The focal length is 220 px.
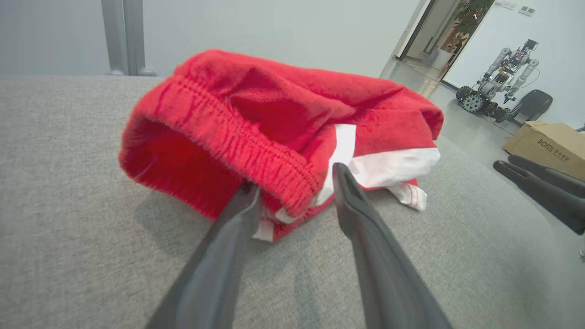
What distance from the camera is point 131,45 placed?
48.5 centimetres

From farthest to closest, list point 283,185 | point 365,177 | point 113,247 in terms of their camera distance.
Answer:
point 365,177
point 113,247
point 283,185

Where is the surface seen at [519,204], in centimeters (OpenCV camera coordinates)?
(36.5, 7.6, 34.1)

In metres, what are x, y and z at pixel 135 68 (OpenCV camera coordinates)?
(-0.373, -0.211, 0.518)

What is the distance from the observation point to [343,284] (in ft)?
0.458

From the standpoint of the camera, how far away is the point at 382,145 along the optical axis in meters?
0.192

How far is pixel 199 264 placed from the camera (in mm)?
60

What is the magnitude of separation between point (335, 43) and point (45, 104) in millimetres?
810

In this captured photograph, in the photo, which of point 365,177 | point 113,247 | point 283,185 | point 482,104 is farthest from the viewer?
point 482,104

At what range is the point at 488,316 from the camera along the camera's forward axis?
0.166 metres

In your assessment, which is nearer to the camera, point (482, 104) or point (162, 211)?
point (162, 211)

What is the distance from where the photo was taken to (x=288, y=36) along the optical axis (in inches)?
26.89

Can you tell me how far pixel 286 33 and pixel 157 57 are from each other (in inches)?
14.39

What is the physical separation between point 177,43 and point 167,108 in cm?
58.2

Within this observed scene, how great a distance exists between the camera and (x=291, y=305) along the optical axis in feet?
0.395

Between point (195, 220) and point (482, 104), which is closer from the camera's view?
point (195, 220)

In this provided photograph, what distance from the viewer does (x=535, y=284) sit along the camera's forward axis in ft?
0.705

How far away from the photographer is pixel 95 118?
0.582 feet

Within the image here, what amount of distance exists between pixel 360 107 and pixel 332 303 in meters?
0.151

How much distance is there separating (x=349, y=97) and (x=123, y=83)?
240mm

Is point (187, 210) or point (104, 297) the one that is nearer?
point (104, 297)

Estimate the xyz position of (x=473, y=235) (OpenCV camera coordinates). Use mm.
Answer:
(196, 85, 234)

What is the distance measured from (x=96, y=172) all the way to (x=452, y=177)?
407 millimetres
